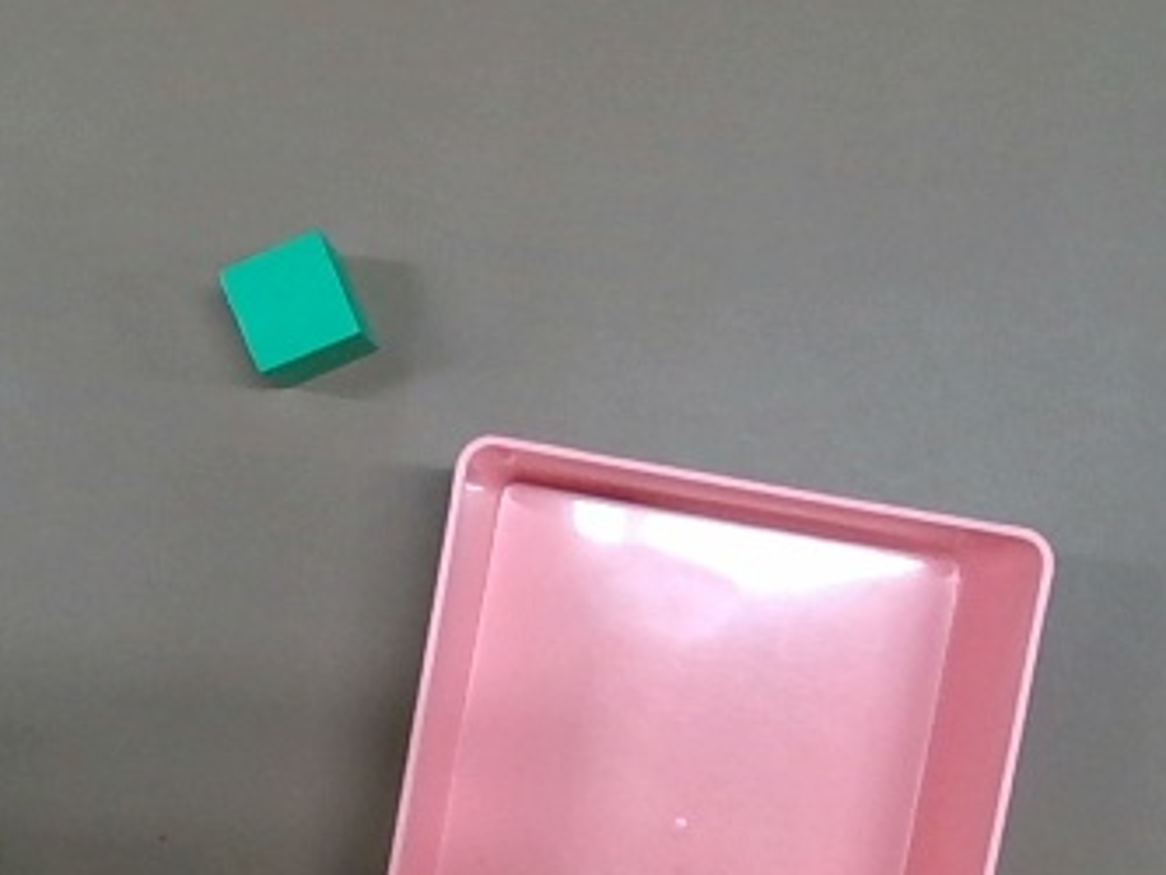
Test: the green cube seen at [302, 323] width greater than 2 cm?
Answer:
yes
